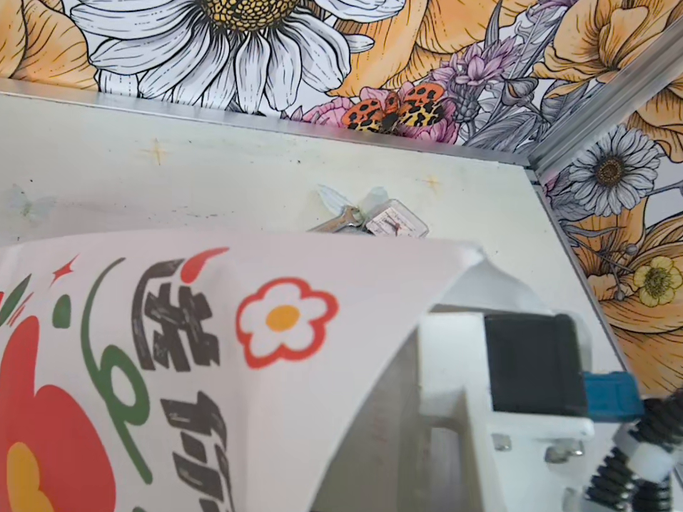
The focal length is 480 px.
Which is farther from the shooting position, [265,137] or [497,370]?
[265,137]

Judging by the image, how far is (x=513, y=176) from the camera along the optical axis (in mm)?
815

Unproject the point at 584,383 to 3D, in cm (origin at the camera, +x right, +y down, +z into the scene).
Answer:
(7.3, 3.8, 16.4)

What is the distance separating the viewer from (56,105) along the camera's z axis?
0.469 metres

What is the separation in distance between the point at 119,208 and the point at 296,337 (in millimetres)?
416

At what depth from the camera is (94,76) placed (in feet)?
1.680

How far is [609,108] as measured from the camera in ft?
2.686

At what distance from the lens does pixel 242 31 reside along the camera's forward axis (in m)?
0.532

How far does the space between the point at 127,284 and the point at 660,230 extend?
0.812m

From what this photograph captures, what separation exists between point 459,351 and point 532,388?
0.080 ft

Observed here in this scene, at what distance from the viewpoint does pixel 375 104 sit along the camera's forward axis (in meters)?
0.688

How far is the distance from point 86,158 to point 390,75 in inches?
15.27

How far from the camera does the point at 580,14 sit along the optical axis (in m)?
0.675

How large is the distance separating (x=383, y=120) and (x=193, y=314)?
653mm

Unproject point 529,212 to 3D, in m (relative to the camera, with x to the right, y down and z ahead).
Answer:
(0.263, -0.056, 0.783)

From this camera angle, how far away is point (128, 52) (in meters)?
0.504

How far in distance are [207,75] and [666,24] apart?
594 millimetres

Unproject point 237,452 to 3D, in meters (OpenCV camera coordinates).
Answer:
(-0.021, 0.036, 0.089)

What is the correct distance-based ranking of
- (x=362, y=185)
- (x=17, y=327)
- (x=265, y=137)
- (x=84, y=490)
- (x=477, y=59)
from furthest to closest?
(x=477, y=59)
(x=362, y=185)
(x=265, y=137)
(x=17, y=327)
(x=84, y=490)

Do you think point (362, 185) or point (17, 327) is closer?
point (17, 327)

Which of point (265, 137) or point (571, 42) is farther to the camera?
point (571, 42)

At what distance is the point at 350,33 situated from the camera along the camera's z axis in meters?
0.582

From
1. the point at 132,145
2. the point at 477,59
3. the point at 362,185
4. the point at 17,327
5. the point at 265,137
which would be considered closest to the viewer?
the point at 17,327
